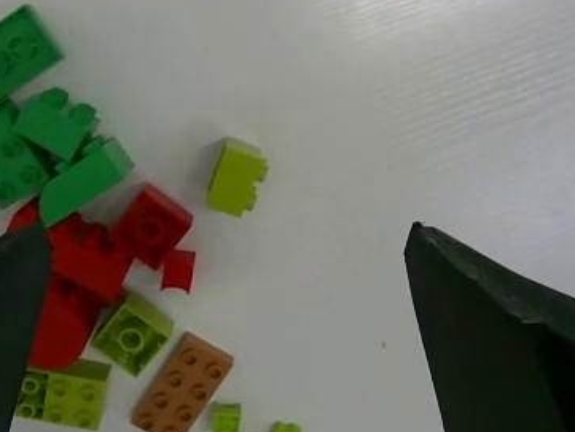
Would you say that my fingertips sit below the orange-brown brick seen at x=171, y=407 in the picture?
no

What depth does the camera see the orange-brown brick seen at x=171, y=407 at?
about 14.0 inches

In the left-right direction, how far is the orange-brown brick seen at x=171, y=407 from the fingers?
left: 1.6 inches

